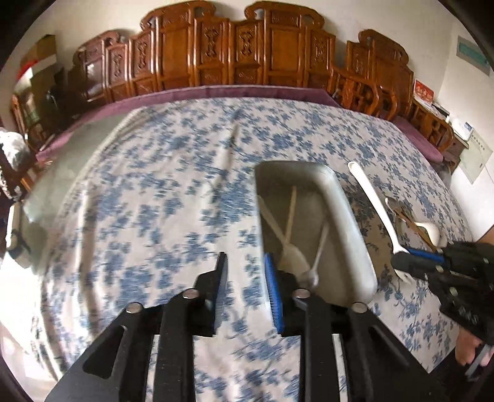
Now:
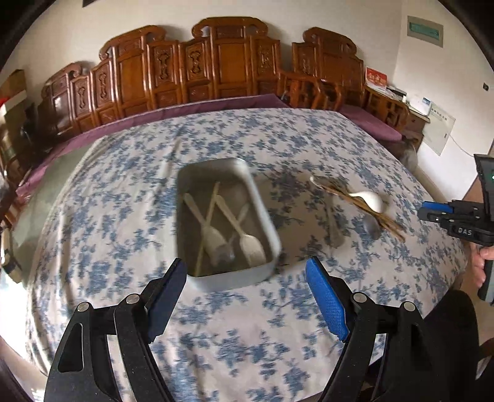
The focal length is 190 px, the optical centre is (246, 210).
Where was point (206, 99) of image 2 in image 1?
[253, 83]
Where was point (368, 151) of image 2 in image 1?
[424, 174]
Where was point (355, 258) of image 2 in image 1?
[415, 293]
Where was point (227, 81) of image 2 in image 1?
[278, 69]
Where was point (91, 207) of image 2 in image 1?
[125, 191]
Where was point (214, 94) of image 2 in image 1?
[262, 80]
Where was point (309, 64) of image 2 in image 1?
[362, 66]
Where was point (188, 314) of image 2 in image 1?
[259, 349]
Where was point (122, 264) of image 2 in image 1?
[169, 277]
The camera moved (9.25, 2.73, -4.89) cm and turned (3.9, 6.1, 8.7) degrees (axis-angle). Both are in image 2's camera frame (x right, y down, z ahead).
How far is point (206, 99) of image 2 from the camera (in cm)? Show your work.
In image 1: (253, 83)
Lens distortion: too large to triangulate
Depth ≈ 111.8 cm
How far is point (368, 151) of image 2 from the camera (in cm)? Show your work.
In image 1: (424, 174)
Lens distortion: too large to triangulate
Depth ≈ 49.0 cm
